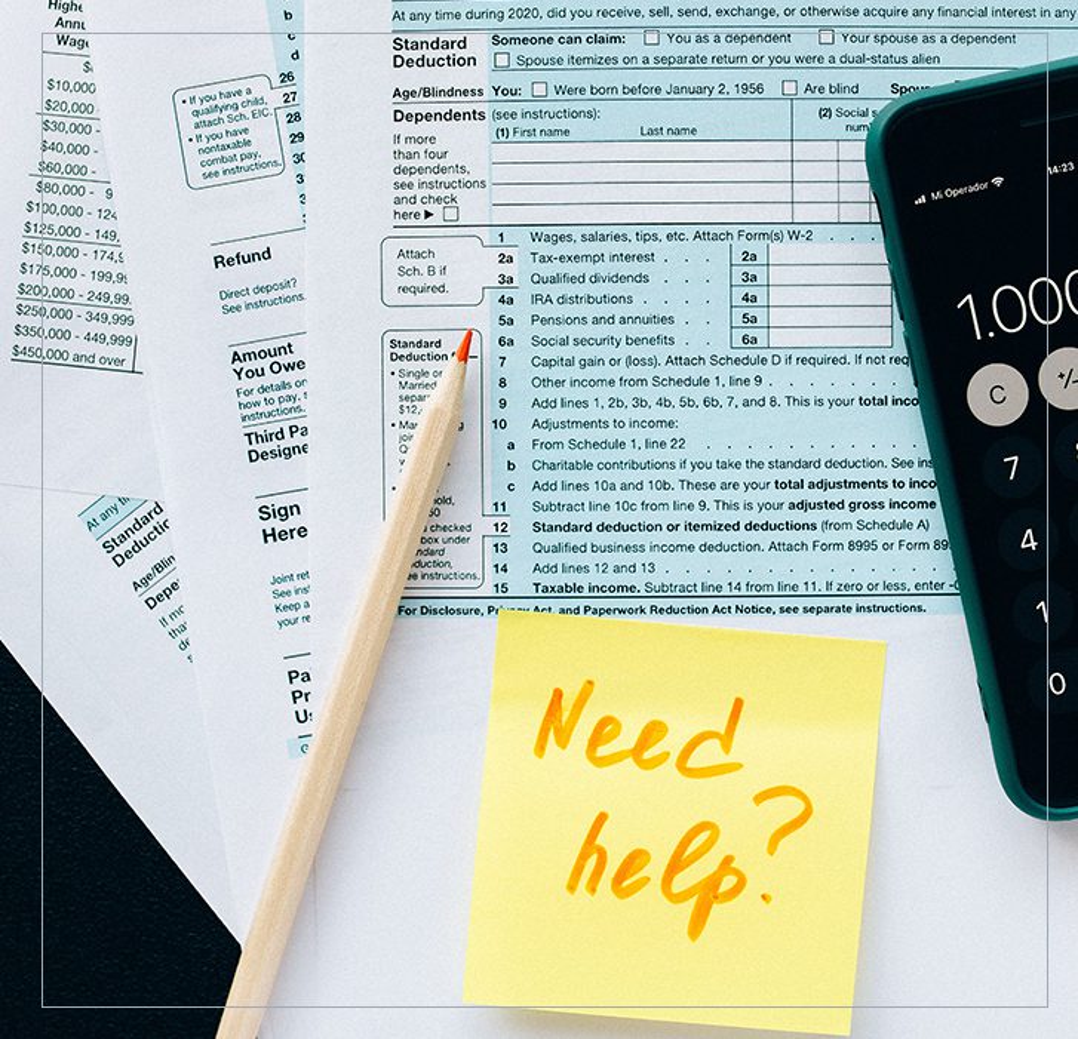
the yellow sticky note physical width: 8 cm
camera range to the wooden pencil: 35 cm
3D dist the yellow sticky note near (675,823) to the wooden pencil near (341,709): 7 cm
